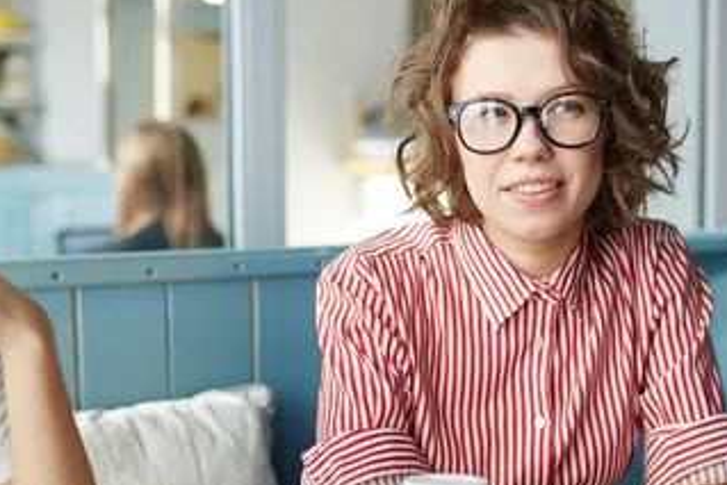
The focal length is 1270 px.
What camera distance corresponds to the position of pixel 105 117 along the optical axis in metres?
7.44

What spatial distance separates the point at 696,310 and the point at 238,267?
2.59ft

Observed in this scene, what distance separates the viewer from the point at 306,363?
214 cm

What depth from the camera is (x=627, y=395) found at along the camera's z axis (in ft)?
5.13

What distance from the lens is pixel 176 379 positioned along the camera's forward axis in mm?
2050

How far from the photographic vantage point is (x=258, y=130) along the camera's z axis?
2.29m

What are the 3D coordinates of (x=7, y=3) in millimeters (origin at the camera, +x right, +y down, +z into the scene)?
(-2019, -1356, 7328)

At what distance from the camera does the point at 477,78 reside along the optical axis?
1546 mm

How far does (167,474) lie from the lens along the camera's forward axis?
1.84 m

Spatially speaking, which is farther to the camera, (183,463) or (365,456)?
(183,463)

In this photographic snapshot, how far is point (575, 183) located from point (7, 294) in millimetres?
698

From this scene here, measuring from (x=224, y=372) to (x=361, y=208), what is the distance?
4.18ft

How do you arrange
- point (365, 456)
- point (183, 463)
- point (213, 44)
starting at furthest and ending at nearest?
point (213, 44) → point (183, 463) → point (365, 456)

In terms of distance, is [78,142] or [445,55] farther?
[78,142]

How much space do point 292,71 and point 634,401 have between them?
115 cm

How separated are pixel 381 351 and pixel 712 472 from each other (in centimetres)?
40

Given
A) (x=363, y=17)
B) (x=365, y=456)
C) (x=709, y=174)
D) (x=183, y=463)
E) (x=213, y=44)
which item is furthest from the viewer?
(x=363, y=17)

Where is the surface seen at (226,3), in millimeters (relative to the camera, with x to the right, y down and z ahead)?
(-242, -423, 2278)

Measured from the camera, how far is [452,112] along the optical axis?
1.56m

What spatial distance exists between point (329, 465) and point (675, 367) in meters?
0.46

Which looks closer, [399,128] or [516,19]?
[516,19]

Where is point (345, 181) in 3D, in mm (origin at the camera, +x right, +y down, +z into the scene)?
(-48, -163, 3397)

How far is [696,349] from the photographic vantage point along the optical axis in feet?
5.16
